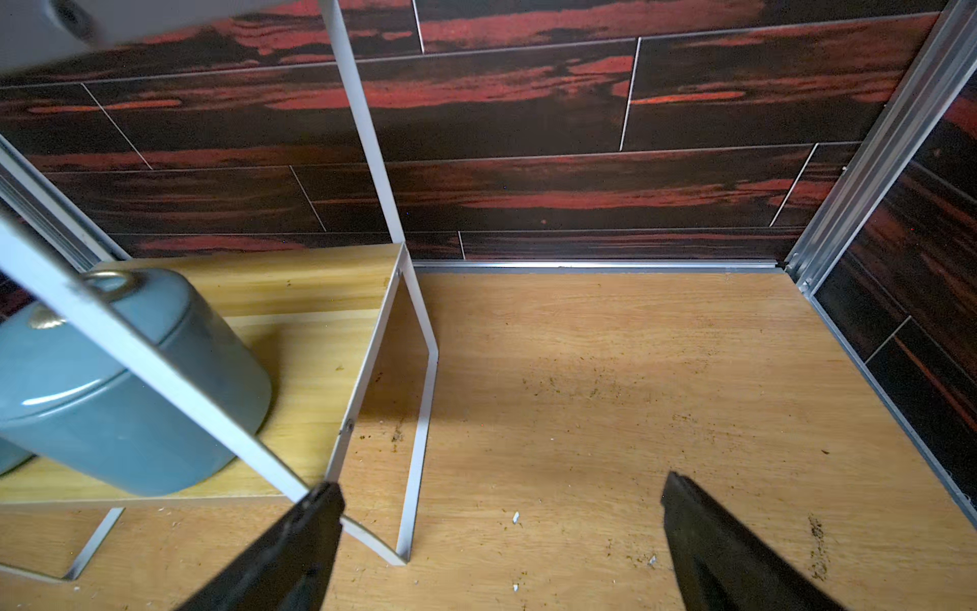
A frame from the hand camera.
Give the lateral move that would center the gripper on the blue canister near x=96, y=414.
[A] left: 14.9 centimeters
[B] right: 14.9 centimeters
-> A
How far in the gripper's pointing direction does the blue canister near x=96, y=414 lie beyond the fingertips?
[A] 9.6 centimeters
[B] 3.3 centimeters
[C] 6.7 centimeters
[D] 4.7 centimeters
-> B
